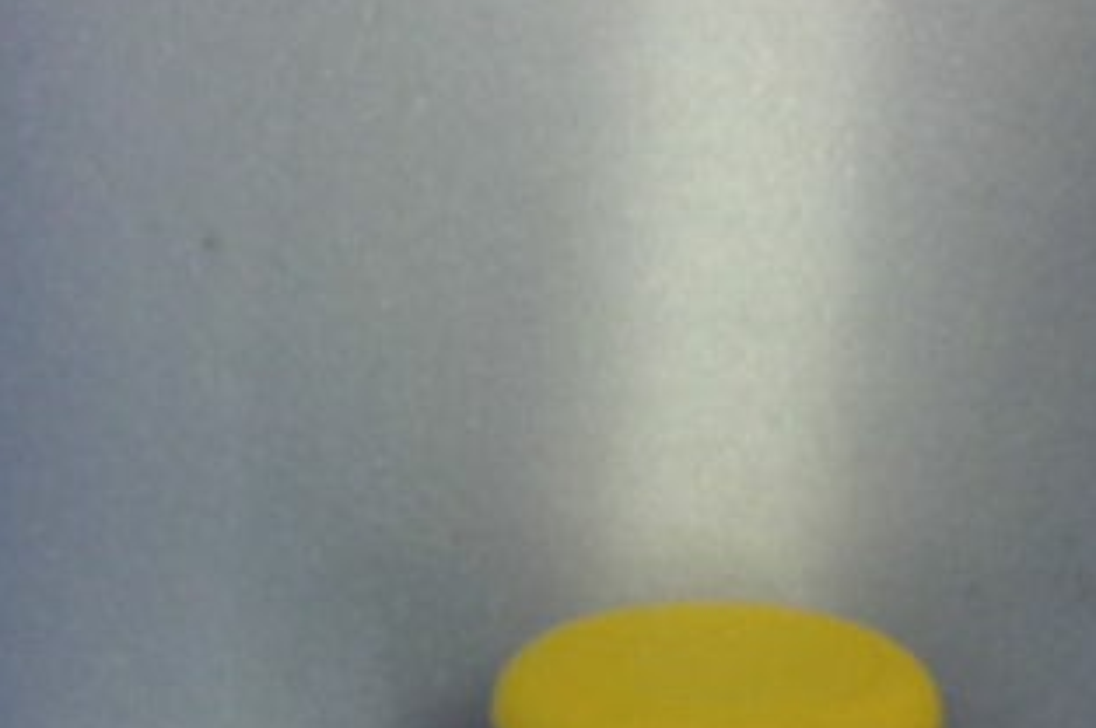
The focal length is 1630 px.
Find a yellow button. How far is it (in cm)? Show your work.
Location: (653, 701)
Endpoints: (495, 707), (940, 707)
Apparent size = 940 − 495 = 445 px
True size ≈ 4.1 cm
Distance from the camera = focal length × true size / apparent size = 1630 × 4.1 / 445 = 15.0 cm
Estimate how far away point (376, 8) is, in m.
0.153
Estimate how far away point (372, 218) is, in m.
0.157
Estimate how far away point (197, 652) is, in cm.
16.5
